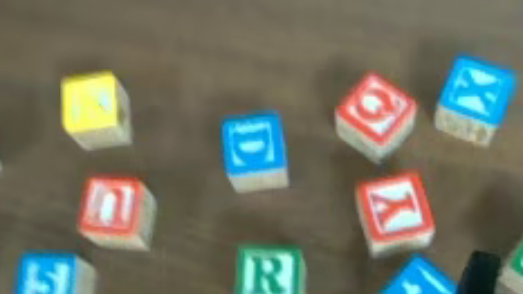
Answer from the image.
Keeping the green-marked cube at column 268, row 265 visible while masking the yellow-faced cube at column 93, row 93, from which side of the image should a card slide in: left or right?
left

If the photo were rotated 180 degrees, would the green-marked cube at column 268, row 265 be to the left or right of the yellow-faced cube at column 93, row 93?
left

